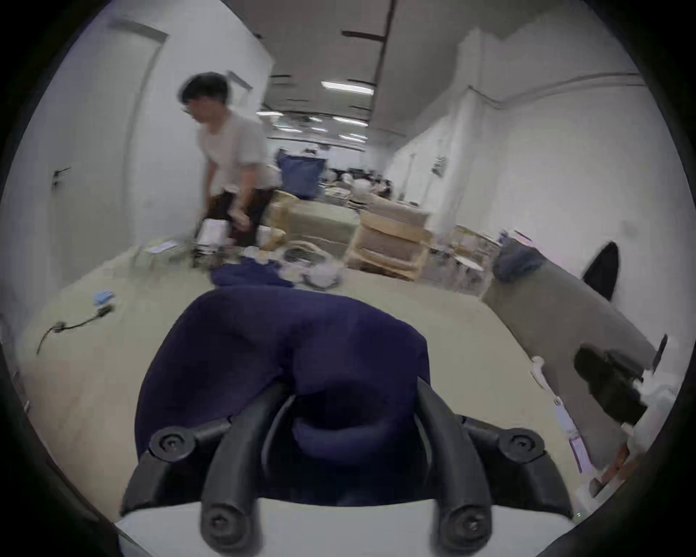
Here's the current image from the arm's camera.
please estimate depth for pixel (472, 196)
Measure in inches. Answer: 118.1 in
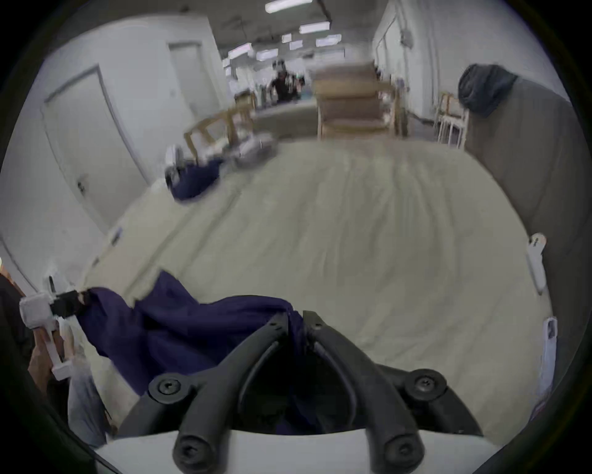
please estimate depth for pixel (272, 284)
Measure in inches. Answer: 10.3 in
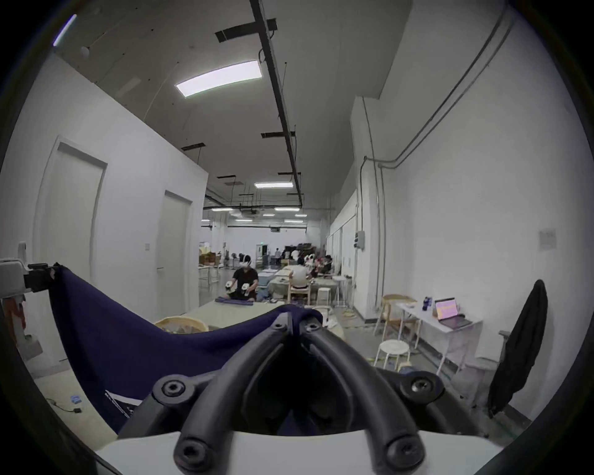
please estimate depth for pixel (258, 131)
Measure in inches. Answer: 200.1 in
